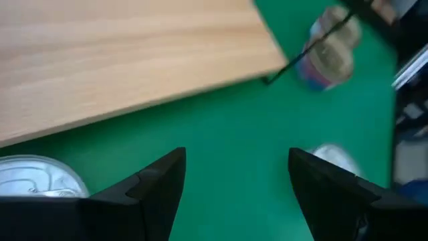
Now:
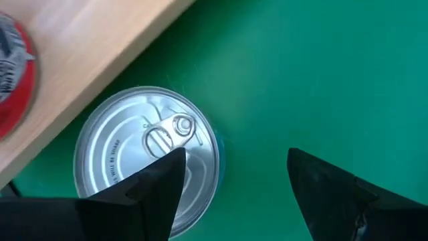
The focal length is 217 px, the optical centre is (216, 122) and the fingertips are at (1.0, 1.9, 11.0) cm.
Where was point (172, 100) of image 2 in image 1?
[67, 174]
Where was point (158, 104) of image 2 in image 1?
[54, 175]
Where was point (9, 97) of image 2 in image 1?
out of view
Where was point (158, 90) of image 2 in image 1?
[57, 163]
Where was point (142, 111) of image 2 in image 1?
[36, 177]
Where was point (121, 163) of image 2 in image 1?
out of view
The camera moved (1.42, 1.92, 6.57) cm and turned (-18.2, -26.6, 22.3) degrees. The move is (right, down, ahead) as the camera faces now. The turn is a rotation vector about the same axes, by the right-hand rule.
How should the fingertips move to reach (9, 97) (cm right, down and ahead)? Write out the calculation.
In image 1: out of view, so can't triangulate
Estimated depth: about 10.5 cm
Right of the camera = (x - centre x) * depth / focal length = (9 - 216) * 10.5 / 217 = -10.0 cm
Down from the camera = (y - centre y) * depth / focal length = (97 - 122) * 10.5 / 217 = -1.2 cm
From the fingertips = (right, down, depth) - fingertips = (-10.0, -1.2, 10.5) - (1.0, 1.9, 11.0) = (-11.0, -3.1, -0.5) cm
Between the fingers? no
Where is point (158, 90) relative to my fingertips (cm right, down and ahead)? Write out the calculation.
In image 1: (57, 163)
Lens distortion: small
Corrected for the turn = (57, 163) rotated by (18.2, 26.6, -22.3) degrees = (189, 122)
Disparity in y = 122 - 90 = 32 px
Pixels from centre = 122 - 122 = 0 px
Depth = (focal length * move down - pixels from centre * move ahead) / disparity = (217 * 1.92 - 0 * 6.57) / 32 = (416.64 - 0) / 32 = 416.64 / 32 = 13.0 cm
Right of the camera = (x - centre x) * depth / focal length = (158 - 216) * 13.0 / 217 = -3.5 cm
Down from the camera = (y - centre y) * depth / focal length = (90 - 122) * 13.0 / 217 = -1.9 cm
From the fingertips = (right, down, depth) - fingertips = (-3.5, -1.9, 13.0) - (1.0, 1.9, 11.0) = (-4.5, -3.8, 2.0) cm
Between the fingers? no
